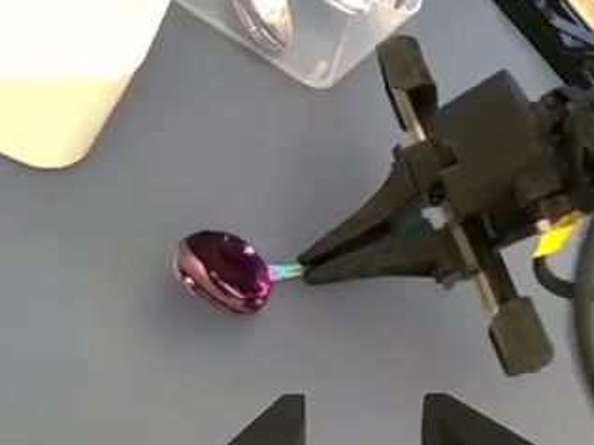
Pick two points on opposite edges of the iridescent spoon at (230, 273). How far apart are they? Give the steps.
Actual size ~ 4.8 cm
Opposite edges: (177, 249), (270, 291)
Size in pixels = sqrt((270 - 177)**2 + (291 - 249)**2) = 102 px
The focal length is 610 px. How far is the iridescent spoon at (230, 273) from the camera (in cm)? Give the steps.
Depth = focal length * actual size / size in pixels = 610 * 4.8 / 102 = 28.7 cm
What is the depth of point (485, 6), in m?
0.53
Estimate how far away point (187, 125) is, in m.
0.33
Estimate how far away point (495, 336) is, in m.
0.29
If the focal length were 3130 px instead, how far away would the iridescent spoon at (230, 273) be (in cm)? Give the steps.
Depth = focal length * actual size / size in pixels = 3130 * 4.8 / 102 = 147.3 cm
